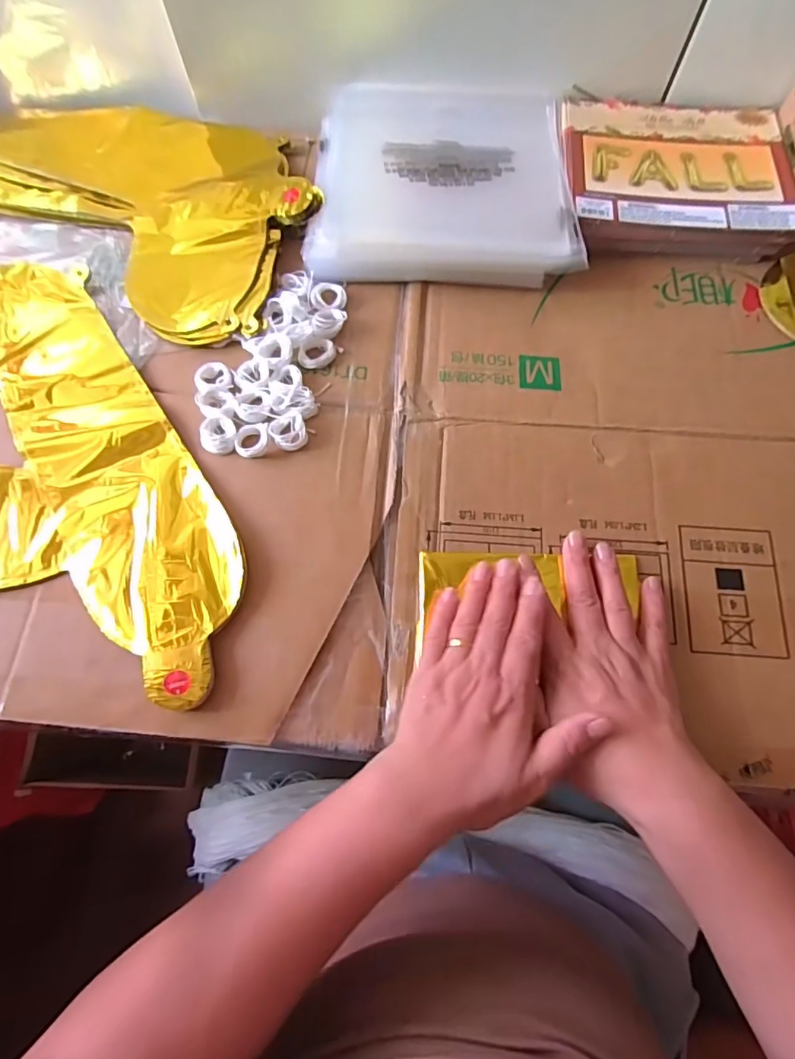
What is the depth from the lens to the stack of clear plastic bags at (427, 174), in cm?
47.6
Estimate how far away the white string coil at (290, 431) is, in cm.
39.7
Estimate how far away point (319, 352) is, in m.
0.418
